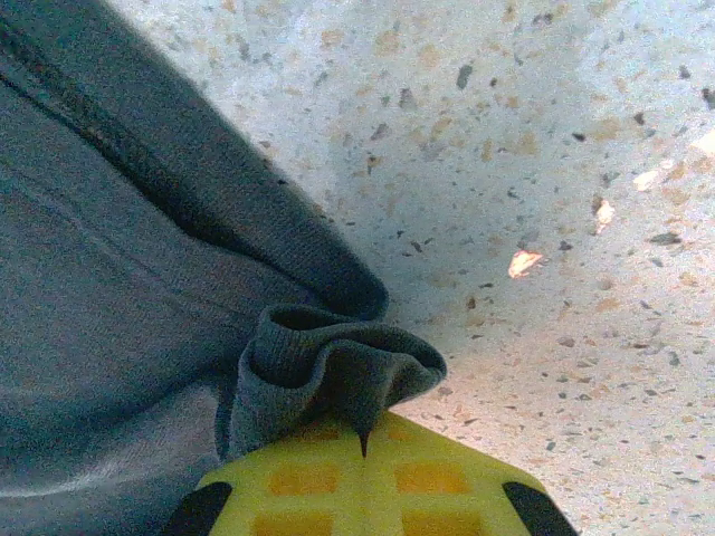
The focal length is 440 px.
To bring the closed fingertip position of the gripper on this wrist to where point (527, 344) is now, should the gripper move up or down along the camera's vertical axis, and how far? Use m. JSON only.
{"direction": "up", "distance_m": 0.020}

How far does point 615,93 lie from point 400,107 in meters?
0.032

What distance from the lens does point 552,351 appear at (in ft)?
0.298

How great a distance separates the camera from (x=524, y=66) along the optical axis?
6.4cm

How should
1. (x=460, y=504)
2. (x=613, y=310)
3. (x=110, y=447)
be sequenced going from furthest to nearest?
(x=110, y=447)
(x=613, y=310)
(x=460, y=504)

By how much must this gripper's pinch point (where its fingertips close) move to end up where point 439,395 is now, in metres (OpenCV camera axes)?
(0.018, -0.005, 0.012)

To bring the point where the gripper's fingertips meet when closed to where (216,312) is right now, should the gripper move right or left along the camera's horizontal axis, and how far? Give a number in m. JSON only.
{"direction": "left", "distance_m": 0.032}

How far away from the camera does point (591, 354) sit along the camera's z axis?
3.51 inches

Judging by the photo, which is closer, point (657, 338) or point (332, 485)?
point (332, 485)

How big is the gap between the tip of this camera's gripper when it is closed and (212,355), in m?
0.039

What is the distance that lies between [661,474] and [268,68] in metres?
0.124

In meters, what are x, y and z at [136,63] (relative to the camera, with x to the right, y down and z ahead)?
(-0.037, -0.034, 0.071)

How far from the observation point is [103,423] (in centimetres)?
11.6

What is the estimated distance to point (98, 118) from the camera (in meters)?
0.076

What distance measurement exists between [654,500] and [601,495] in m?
0.012

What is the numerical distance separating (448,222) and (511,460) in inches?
2.75

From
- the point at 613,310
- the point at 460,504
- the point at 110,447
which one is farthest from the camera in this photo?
the point at 110,447

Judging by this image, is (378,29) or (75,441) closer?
(378,29)

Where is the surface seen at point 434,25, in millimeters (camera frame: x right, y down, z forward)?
(11, -36, 63)

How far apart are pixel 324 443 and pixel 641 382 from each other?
2.64 inches

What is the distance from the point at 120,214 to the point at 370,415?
0.199 ft

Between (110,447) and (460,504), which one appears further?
(110,447)

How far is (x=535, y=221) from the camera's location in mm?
76

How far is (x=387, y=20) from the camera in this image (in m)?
0.064

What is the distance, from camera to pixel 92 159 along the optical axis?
0.257 feet

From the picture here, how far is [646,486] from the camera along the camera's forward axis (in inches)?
4.22

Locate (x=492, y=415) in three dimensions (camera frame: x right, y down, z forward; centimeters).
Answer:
(3.2, 3.5, 10.5)
